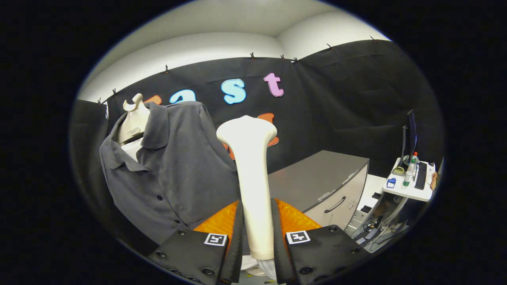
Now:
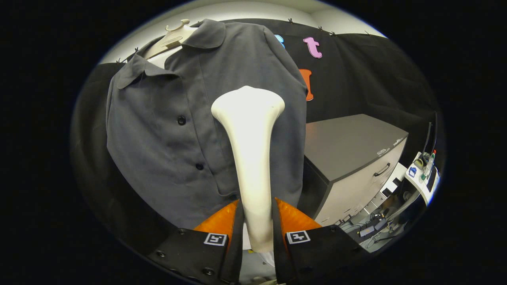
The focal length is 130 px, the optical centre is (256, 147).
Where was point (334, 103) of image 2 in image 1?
[301, 138]
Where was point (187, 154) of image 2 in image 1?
[168, 215]
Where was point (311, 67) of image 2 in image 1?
[273, 109]
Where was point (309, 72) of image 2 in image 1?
[271, 115]
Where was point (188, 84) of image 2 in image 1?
[156, 175]
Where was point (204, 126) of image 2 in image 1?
[173, 201]
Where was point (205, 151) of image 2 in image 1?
[178, 214]
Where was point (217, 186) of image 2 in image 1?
hidden
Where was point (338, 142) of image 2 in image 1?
[283, 194]
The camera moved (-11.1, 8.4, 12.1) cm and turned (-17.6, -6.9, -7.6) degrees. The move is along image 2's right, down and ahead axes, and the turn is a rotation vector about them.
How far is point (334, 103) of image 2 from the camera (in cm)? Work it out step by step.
Same point in image 1: (301, 138)
Lens distortion: too large to triangulate
Depth: about 108.9 cm
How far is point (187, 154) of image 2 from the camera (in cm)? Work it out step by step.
Same point in image 1: (168, 215)
Lens distortion: too large to triangulate
Depth: about 20.4 cm
